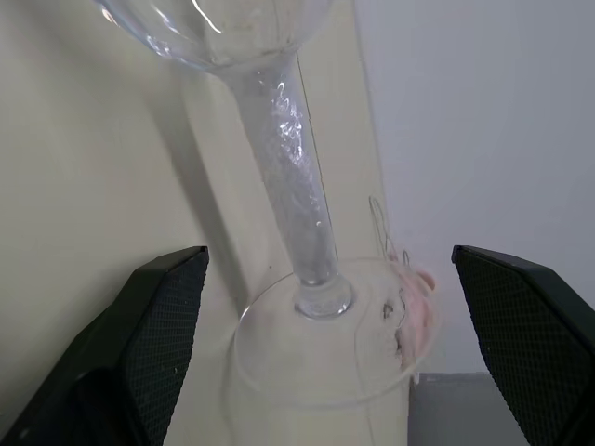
(1) At what distance from the camera does the spot at pixel (134, 360) appear? Answer in cm. A rough figure will do. Use a full sentence.
Solution: In this image, the depth of the spot at pixel (134, 360) is roughly 6 cm.
(2) In this picture, how far from the camera is the spot at pixel (153, 163)? Answer in cm. A rough figure will do. Use a full sentence.
Solution: In camera coordinates, the spot at pixel (153, 163) has a depth of 10 cm.
(3) Which object, the spot at pixel (312, 218) or the spot at pixel (524, 368), has more distance to the camera? Use a full sentence.
Solution: Given the spot at pixel (312, 218) and the spot at pixel (524, 368), the farther one from the lens is the spot at pixel (312, 218).
